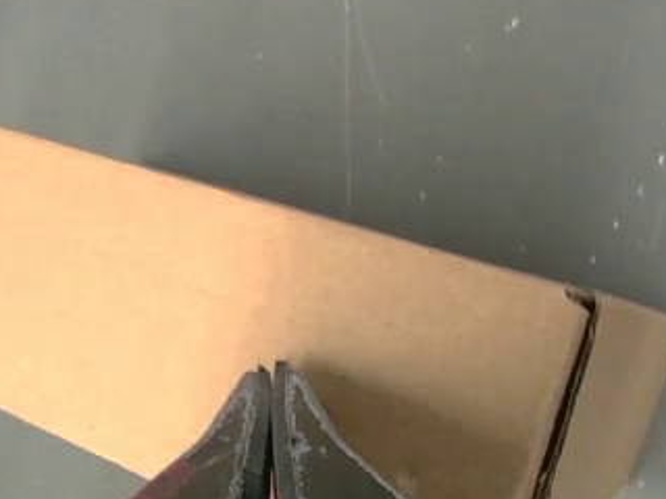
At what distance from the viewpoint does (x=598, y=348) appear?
14.1 cm

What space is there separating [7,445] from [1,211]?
0.274m

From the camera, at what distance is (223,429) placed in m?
0.112

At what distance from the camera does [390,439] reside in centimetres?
13.6

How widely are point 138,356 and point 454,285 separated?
66 millimetres

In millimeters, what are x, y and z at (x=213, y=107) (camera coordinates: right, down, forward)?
(-58, -68, 393)

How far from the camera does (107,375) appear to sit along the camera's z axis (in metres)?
0.165

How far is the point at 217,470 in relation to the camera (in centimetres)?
9.6

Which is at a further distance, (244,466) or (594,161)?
(594,161)

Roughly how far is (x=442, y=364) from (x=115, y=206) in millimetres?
82

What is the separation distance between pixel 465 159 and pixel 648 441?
0.128 metres

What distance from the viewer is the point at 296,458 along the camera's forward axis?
101 millimetres

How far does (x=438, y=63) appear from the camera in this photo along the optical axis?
0.346 metres

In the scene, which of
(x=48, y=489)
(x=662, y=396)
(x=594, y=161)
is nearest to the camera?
(x=662, y=396)

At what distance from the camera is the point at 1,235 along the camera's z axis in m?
0.186

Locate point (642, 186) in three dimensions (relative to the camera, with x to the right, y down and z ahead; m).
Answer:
(0.113, -0.023, 0.305)

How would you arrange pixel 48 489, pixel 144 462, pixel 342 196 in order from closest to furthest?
pixel 144 462 → pixel 342 196 → pixel 48 489

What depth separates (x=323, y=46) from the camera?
14.62 inches

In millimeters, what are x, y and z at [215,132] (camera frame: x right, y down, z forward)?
(-56, -56, 390)

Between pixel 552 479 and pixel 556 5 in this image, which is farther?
pixel 556 5

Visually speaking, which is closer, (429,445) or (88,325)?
(429,445)

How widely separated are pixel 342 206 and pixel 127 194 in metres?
0.186

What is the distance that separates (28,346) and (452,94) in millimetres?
220
